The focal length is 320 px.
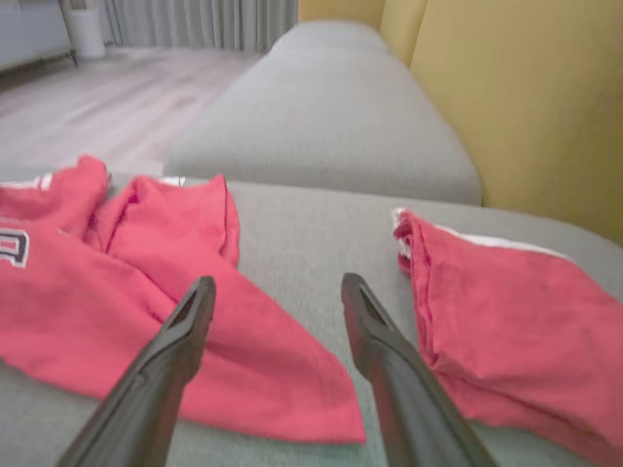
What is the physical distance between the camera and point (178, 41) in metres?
3.210

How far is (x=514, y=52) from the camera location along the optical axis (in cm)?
58.8

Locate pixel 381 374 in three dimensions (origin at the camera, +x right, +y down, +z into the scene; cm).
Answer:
(1.7, 3.3, 7.5)

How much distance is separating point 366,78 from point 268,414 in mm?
903

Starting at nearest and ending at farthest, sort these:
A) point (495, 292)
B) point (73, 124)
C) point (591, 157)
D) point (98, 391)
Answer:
point (98, 391)
point (495, 292)
point (591, 157)
point (73, 124)

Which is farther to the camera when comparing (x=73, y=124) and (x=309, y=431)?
(x=73, y=124)

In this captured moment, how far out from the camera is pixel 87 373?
0.529 ft

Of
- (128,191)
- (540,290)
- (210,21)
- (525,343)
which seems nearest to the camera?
(525,343)

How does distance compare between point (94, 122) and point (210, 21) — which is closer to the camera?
point (94, 122)

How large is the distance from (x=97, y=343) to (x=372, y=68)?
106.3cm

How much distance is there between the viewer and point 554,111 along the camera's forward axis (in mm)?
473

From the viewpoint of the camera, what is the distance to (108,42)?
3.180m

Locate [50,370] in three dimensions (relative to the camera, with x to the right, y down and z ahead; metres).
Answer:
(-0.150, 0.078, 0.160)

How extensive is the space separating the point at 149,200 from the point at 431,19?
1.285 m

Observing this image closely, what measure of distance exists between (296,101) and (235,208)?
433mm

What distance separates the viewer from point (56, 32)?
214.6cm

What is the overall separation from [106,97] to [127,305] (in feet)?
7.048

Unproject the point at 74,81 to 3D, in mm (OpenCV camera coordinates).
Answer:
(-1620, -1053, 2066)

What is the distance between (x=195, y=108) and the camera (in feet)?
5.761

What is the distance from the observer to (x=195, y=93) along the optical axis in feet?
6.480

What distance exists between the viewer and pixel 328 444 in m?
0.160

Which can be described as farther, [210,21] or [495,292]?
[210,21]

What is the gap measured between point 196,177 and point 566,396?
52.6 centimetres
